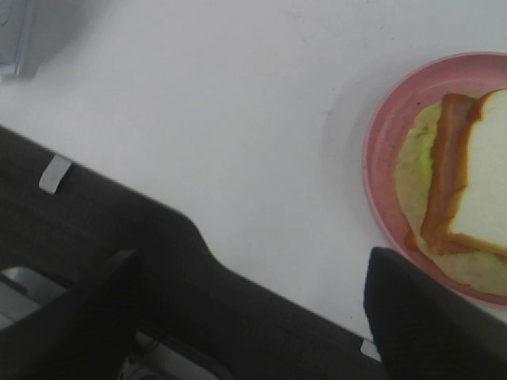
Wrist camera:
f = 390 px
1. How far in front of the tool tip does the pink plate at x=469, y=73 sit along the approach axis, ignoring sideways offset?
255 millimeters
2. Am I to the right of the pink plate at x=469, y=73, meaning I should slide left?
no
